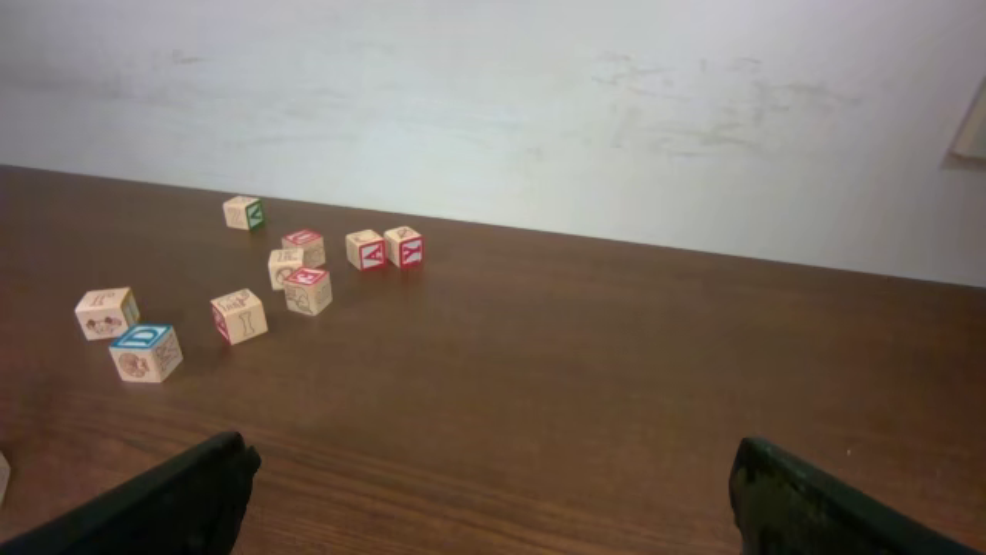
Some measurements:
**Question:** How far does the hand have to reach forward to get level with the pale pineapple-marked cube @ (x=364, y=241)?
**Answer:** roughly 41.0 cm

**Question:** is the gripper right of the pale pineapple-marked cube @ (x=364, y=241)
**Answer:** yes

